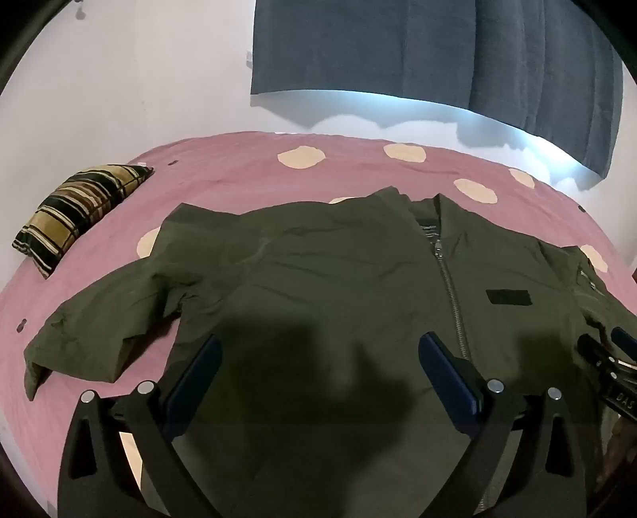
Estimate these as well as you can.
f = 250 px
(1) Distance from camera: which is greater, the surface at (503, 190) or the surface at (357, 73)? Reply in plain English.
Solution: The surface at (357, 73) is further.
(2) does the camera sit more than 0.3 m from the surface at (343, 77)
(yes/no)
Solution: Yes.
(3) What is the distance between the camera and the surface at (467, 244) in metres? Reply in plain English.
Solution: That's 0.292 m.
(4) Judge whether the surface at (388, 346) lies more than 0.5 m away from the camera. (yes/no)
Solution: No.
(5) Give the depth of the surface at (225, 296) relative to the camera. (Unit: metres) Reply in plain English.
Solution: Around 0.208 m.
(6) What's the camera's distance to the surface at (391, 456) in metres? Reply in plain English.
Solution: It's about 0.126 m away.
